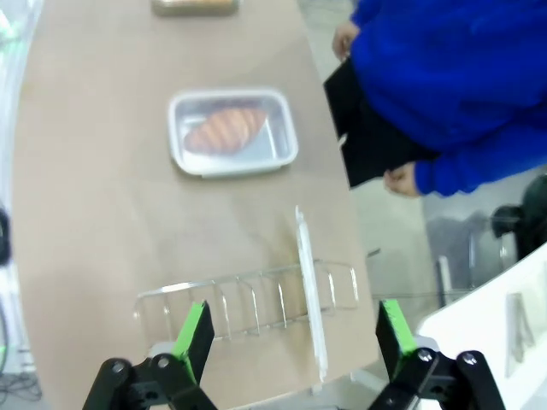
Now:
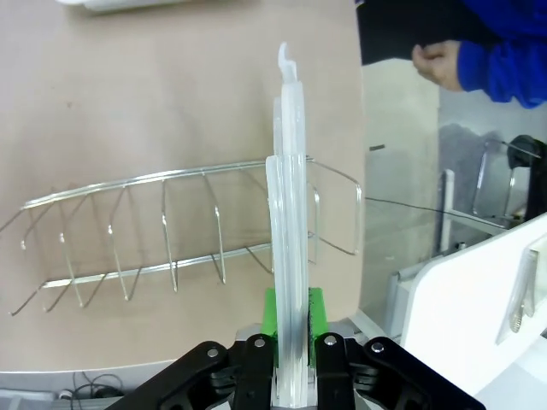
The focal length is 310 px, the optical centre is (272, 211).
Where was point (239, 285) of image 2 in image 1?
[288, 345]
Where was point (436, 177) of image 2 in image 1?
[431, 266]
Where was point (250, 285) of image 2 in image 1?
[296, 344]
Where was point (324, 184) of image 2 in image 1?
[333, 273]
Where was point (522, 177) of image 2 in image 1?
[509, 242]
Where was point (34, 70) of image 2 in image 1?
[145, 208]
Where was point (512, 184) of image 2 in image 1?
[503, 254]
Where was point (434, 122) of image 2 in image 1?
[420, 221]
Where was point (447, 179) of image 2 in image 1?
[441, 266]
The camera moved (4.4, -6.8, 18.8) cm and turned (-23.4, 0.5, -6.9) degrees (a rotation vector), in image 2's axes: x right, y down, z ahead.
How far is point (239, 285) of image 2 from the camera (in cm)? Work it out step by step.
In image 1: (288, 345)
Lens distortion: too large to triangulate
Depth by eye: about 33.2 cm
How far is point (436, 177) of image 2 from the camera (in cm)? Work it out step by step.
In image 1: (431, 266)
Lens distortion: too large to triangulate
Depth by eye: about 154.4 cm
